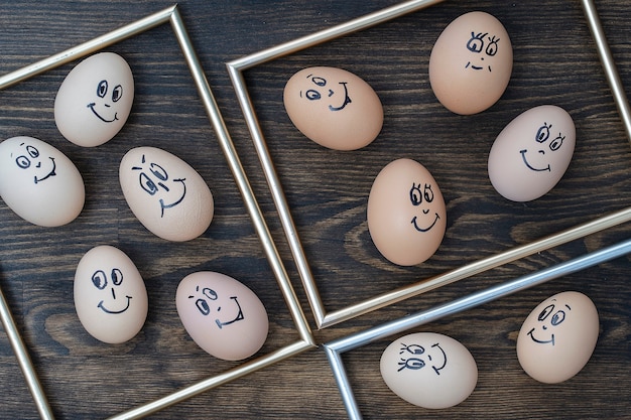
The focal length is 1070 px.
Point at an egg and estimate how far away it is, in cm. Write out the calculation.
Location: (406, 213)
Edges: (401, 158), (410, 265)
Size in the image = sqrt((410 - 401)^2 + (265 - 158)^2) = 107 px
Real size: about 5.9 cm
Distance = focal length * real size / size in the image = 1070 * 5.9 / 107 = 59.0 cm
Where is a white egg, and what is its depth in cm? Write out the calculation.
Location: (110, 295)
Edges: (99, 246), (120, 341)
Size in the image = sqrt((120 - 99)^2 + (341 - 246)^2) = 97 px
Real size: about 5.5 cm
Distance = focal length * real size / size in the image = 1070 * 5.5 / 97 = 60.7 cm
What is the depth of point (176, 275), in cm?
61.9
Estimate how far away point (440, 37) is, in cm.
60.9
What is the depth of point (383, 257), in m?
0.621
